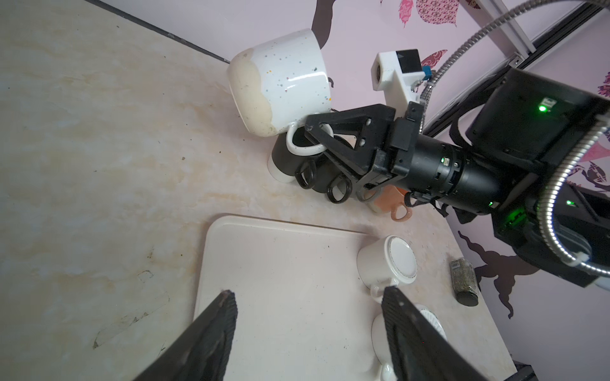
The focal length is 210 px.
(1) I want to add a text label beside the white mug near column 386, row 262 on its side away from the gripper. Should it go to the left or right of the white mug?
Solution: right
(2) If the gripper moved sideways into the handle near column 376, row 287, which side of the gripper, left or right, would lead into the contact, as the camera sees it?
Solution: right
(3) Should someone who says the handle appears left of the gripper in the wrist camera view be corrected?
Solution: yes
